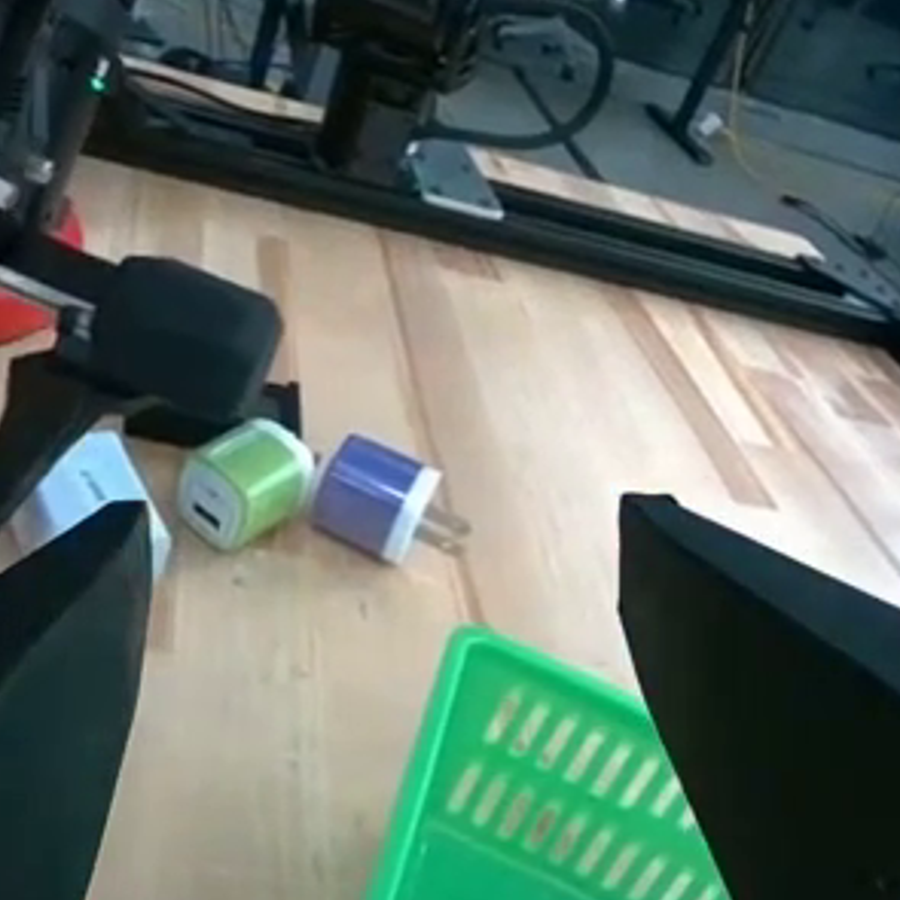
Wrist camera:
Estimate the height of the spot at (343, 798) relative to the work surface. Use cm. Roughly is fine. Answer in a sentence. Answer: Measured up from the work surface, the spot at (343, 798) is at 0 cm.
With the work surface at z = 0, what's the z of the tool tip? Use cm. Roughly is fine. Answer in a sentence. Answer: To bring its tips level with the work surface, the hand must descend 15 cm.
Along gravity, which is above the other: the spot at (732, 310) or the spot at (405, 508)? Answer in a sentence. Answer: Of the spot at (732, 310) and the spot at (405, 508), the spot at (405, 508) is higher.
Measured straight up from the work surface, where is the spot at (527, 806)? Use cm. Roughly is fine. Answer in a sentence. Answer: Relative to the work surface, the height of the spot at (527, 806) is 2 cm.
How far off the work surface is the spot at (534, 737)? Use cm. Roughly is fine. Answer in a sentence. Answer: Relative to the work surface, the height of the spot at (534, 737) is 4 cm.
